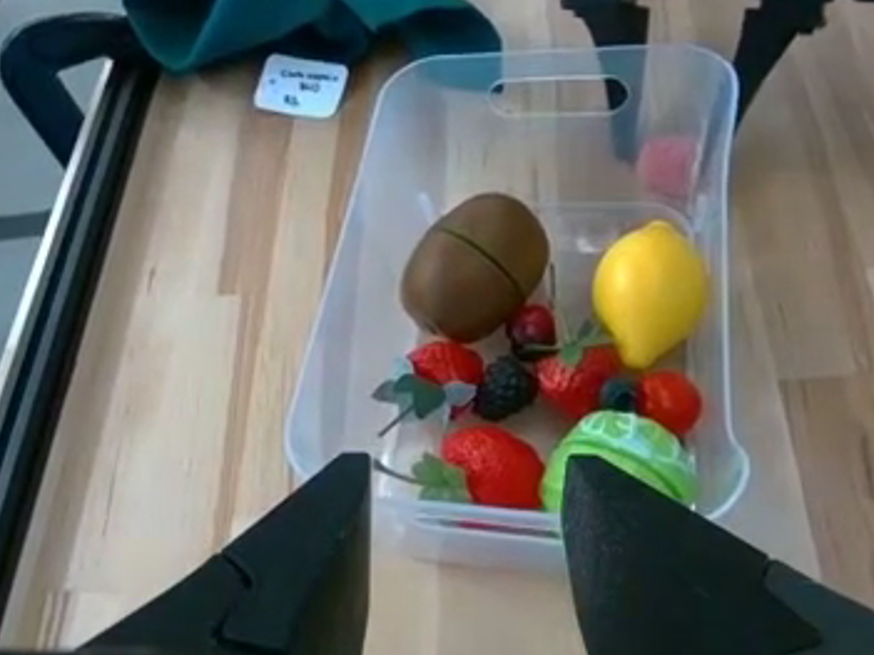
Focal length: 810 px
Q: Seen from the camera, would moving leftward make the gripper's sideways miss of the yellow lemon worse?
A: yes
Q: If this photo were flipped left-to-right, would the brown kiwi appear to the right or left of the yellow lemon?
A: right
